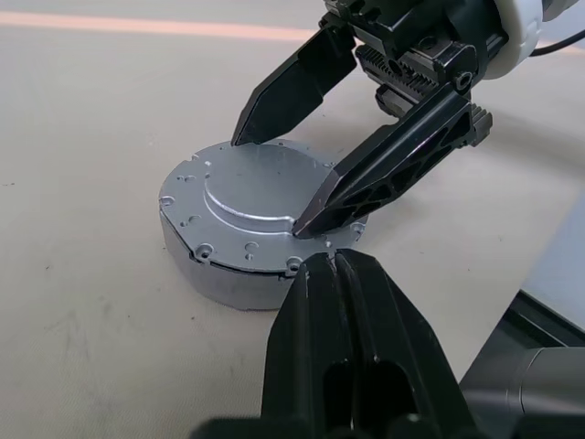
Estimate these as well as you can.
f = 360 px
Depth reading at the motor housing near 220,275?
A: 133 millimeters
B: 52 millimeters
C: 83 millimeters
A
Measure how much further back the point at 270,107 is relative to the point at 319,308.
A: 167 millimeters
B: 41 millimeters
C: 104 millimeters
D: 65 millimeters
C
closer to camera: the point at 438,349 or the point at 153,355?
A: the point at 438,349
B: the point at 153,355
A
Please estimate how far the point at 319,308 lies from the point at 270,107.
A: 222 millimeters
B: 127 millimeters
B
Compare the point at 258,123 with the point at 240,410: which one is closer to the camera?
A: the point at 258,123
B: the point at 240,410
B
